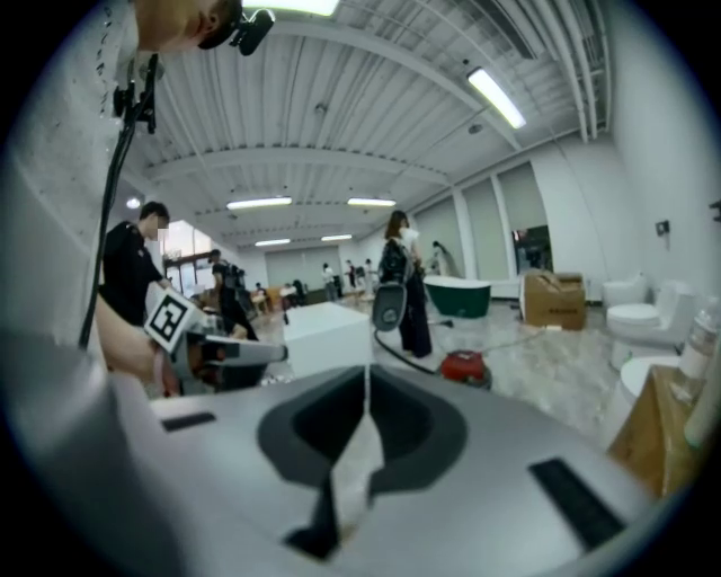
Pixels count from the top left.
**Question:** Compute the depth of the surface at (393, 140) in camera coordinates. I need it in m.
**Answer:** 2.174 m

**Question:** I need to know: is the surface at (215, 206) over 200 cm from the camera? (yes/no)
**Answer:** yes

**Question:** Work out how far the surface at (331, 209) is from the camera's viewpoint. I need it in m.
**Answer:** 4.499 m

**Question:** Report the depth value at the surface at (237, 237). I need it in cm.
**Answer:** 453.1 cm

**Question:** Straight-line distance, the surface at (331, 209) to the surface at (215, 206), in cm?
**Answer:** 294.2 cm

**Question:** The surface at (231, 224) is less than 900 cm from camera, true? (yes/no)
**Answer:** yes

